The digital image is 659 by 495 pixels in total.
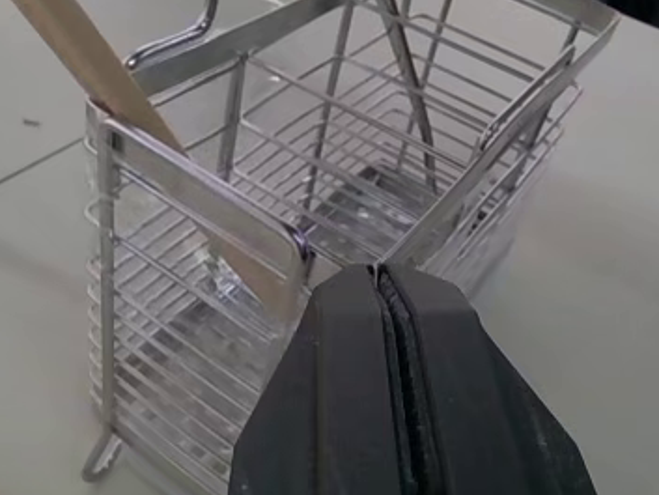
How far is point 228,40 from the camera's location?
208mm

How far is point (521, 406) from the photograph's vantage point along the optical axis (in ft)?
0.226

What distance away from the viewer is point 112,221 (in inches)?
7.19

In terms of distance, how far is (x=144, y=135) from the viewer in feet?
0.530

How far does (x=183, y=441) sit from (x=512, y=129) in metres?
0.156

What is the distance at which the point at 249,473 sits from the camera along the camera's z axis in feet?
0.212

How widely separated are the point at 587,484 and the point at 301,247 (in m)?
0.089

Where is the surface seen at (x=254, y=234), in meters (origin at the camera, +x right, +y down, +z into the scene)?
(-0.015, -0.003, 0.153)

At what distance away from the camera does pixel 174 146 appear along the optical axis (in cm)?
17.6

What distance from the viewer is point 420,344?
0.074 meters

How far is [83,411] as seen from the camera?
267mm

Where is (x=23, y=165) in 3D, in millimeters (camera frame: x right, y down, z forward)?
(-151, -40, 359)

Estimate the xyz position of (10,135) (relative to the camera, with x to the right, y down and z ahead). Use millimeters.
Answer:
(-163, -57, 372)

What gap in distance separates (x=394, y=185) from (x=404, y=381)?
0.300 meters

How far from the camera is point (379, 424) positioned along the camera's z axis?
6.6cm

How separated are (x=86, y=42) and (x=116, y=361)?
102 millimetres
